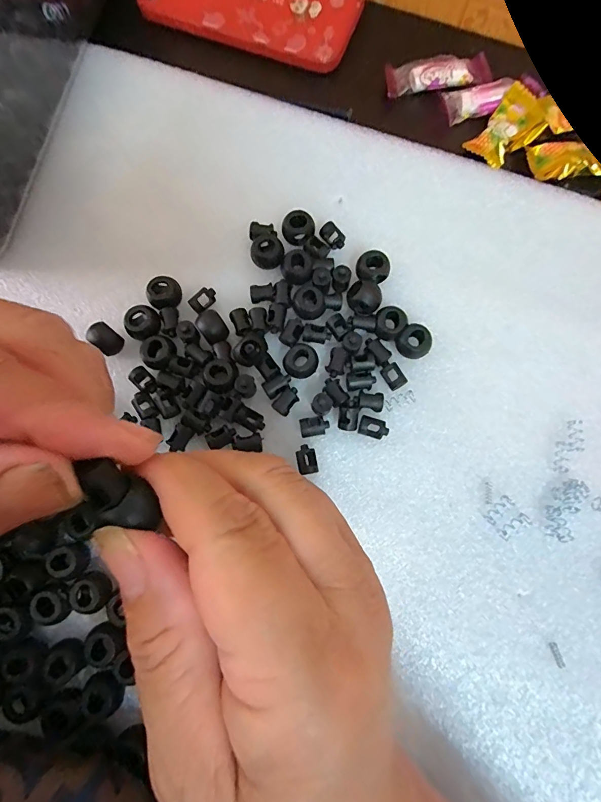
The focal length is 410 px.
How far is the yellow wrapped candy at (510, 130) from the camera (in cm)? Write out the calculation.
Endpoints: (536, 95), (484, 161)
True size ~ 5.0 cm
Size in pixels = sqrt((536 - 484)**2 + (161 - 95)**2) = 84 px
Depth = focal length * true size / size in pixels = 410 * 5.0 / 84 = 24.4 cm
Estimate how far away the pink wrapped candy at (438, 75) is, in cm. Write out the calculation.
Endpoints: (386, 82), (489, 65)
True size ~ 6.5 cm
Size in pixels = sqrt((489 - 386)**2 + (82 - 65)**2) = 104 px
Depth = focal length * true size / size in pixels = 410 * 6.5 / 104 = 25.6 cm
